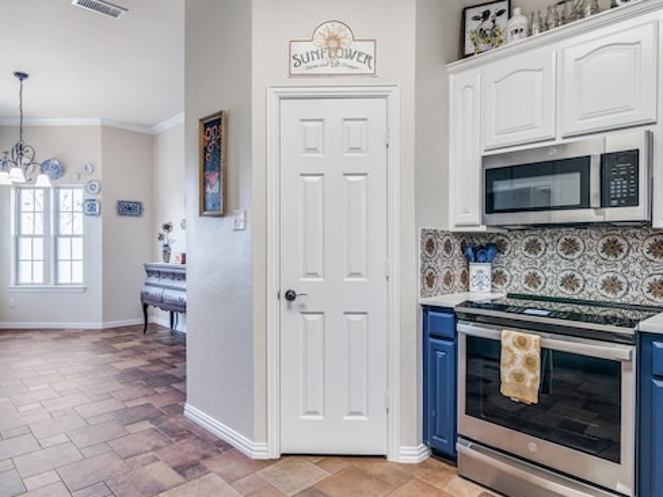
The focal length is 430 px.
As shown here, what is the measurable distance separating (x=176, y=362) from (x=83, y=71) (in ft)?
10.4

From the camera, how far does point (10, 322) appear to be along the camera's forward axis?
5977mm

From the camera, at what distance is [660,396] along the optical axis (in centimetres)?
180

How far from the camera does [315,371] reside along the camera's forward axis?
2.49 meters

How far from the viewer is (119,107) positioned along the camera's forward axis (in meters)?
5.48

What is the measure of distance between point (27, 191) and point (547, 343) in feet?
22.3

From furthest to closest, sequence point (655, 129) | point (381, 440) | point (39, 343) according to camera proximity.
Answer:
point (39, 343) > point (381, 440) > point (655, 129)

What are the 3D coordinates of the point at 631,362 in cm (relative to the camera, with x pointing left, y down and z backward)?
(-123, 47, -184)

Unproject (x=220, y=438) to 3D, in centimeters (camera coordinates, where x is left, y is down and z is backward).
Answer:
(72, 122, -272)

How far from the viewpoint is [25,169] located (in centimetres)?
581

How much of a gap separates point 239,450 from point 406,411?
3.38ft

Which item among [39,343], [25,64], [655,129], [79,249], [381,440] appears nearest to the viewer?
[655,129]

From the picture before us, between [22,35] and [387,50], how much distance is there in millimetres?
3188

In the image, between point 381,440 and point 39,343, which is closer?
point 381,440

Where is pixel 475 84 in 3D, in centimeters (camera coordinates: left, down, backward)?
(-86, -98, -263)

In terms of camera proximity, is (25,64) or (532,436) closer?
(532,436)

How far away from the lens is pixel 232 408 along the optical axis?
8.71 feet

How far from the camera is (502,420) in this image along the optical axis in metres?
2.23

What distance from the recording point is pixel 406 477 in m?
2.32

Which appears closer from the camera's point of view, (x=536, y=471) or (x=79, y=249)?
(x=536, y=471)

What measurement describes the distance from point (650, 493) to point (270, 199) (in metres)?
2.20

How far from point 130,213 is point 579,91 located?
590cm

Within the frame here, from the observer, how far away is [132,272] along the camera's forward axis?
635 cm
